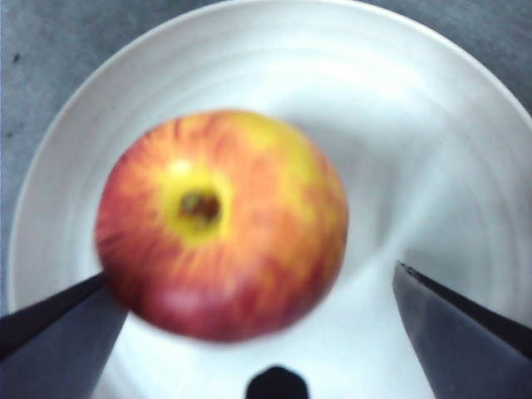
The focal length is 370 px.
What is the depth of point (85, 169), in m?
0.164
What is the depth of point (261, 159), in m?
0.092
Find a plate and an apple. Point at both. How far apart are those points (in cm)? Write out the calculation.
Plate: pixel (426, 137), depth ≈ 13.8 cm
Apple: pixel (220, 233), depth ≈ 9.0 cm
Difference across the image ≈ 7.5 cm
Depth difference = 13.8 - 9.0 = 4.8 cm
Distance = √(difference across the image² + depth difference²) = √(7.5² + 4.8²) = 8.9 cm
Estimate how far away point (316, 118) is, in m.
0.151
